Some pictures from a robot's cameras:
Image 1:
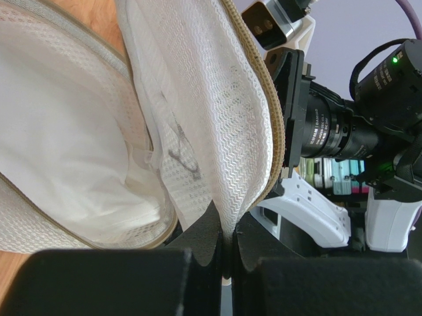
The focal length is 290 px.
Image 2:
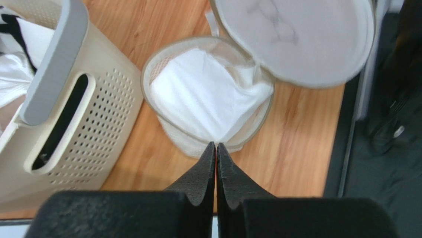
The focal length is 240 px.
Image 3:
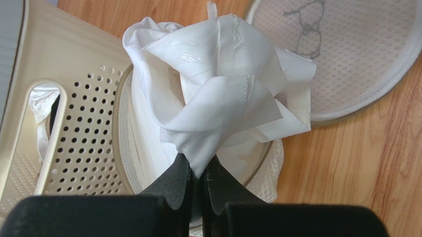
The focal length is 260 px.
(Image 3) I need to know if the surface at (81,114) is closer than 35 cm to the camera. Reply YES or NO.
YES

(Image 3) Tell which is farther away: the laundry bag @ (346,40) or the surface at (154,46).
The laundry bag @ (346,40) is the more distant one.

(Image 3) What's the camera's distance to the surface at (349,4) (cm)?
Depth: 22.0 cm.

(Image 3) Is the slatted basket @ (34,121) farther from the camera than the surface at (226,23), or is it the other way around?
The slatted basket @ (34,121) sits farther back.

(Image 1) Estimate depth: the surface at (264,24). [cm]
24.8 cm from the camera.

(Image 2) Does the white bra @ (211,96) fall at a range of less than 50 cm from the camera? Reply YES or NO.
YES

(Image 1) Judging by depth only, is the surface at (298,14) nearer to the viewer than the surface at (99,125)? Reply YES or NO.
YES

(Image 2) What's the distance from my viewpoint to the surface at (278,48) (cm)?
Its depth is about 22.9 cm.

